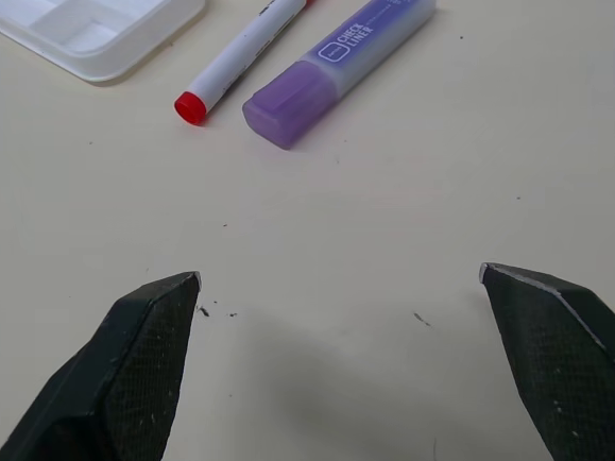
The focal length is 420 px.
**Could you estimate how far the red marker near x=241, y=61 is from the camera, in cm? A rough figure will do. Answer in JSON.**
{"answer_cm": 20}

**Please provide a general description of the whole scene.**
The photo shows a pale, scuffed surface with a few items near the top edge, including a white tray, a white marker with a red cap and a purple highlighter. Two dark gripper fingers extend into view from the lower left and right. The area between the fingers is empty apart from small dark marks.

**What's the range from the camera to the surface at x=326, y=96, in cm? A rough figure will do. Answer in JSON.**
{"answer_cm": 18}

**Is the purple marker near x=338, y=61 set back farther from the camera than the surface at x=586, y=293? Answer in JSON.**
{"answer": true}

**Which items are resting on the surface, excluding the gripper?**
White tray, red-capped marker, purple highlighter

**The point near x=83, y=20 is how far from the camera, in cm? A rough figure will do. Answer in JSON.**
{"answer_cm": 24}

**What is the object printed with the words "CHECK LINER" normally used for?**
It is normally used for highlighting text.

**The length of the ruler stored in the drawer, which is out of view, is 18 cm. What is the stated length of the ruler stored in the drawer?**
18 cm

